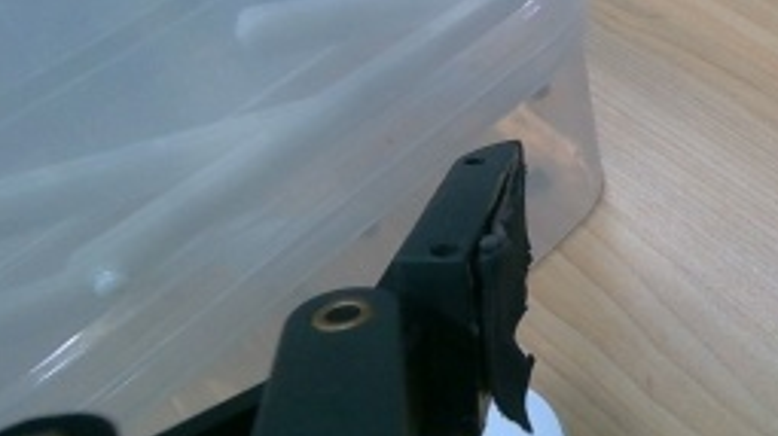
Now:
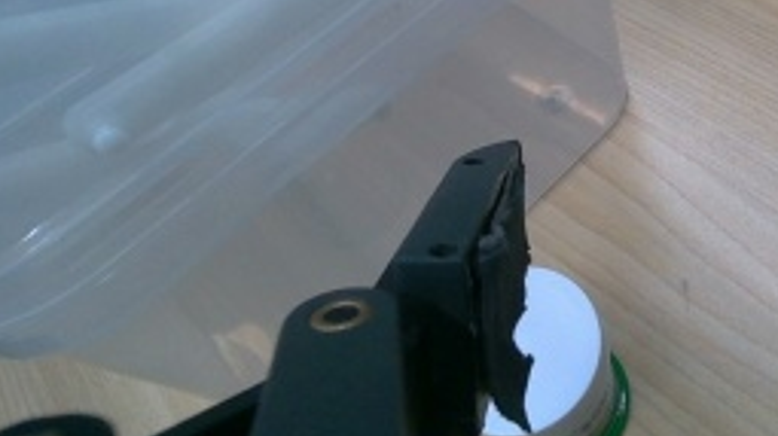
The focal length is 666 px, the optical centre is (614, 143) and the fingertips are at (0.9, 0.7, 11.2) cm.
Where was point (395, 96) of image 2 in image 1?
[387, 215]
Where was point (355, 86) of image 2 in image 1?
[350, 211]
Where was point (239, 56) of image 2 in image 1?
[242, 193]
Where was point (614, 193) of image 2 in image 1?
[586, 283]
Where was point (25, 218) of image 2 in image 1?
[26, 357]
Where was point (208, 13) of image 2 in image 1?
[215, 156]
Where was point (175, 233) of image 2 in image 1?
[169, 361]
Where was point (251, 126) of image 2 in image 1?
[253, 252]
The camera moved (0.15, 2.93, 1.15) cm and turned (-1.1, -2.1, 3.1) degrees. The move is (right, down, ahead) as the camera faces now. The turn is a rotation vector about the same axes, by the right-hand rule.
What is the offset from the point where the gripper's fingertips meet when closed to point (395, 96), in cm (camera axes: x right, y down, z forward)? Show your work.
Match in image 1: (387, 215)
Lens distortion: small
With the camera's turn undone = (387, 215) rotated by (1.1, 2.1, -3.1) degrees = (418, 213)
Disparity in y = 213 − 96 = 117 px
Pixels from centre = 213 − 143 = 70 px
Depth = (focal length × move down − pixels from centre × move ahead) ÷ disparity = (666 × 2.93 − 70 × 1.15) ÷ 117 = (1951.38 − 80.5) ÷ 117 = 1870.88 ÷ 117 = 16.0 cm
Right of the camera = (x − centre x) × depth ÷ focal length = (395 − 614) × 16.0 ÷ 666 = -5.3 cm
Down from the camera = (y − centre y) × depth ÷ focal length = (96 − 143) × 16.0 ÷ 666 = -1.1 cm
From the fingertips = (right, down, depth) − fingertips = (-5.3, -1.1, 16.0) − (0.9, 0.7, 11.2) = (-6.2, -1.8, 4.8) cm
Would the fingertips close on that exact spot? no
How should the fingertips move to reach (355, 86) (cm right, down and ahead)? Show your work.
Match in image 1: (350, 211)
Lens distortion: small
With the camera's turn undone = (350, 211) rotated by (1.1, 2.1, -3.1) degrees = (382, 211)
Disparity in y = 211 − 86 = 125 px
Pixels from centre = 211 − 143 = 68 px
Depth = (focal length × move down − pixels from centre × move ahead) ÷ disparity = (666 × 2.93 − 68 × 1.15) ÷ 125 = (1951.38 − 78.2) ÷ 125 = 1873.18 ÷ 125 = 15.0 cm
Right of the camera = (x − centre x) × depth ÷ focal length = (355 − 614) × 15.0 ÷ 666 = -5.8 cm
Down from the camera = (y − centre y) × depth ÷ focal length = (86 − 143) × 15.0 ÷ 666 = -1.3 cm
From the fingertips = (right, down, depth) − fingertips = (-5.8, -1.3, 15.0) − (0.9, 0.7, 11.2) = (-6.7, -2.0, 3.8) cm
Would the fingertips close on that exact spot? no
